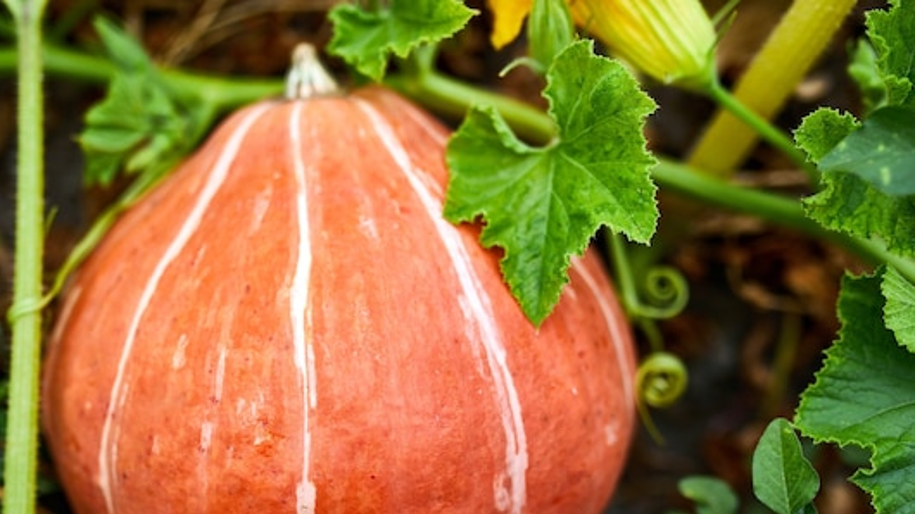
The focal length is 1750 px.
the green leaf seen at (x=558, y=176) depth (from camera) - 0.70 meters
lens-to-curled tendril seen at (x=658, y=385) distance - 0.80 meters
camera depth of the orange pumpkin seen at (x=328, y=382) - 0.68 meters
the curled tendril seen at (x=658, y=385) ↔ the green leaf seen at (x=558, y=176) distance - 0.14 meters
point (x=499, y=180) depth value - 0.71 meters
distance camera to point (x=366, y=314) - 0.69 meters
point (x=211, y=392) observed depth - 0.69 meters
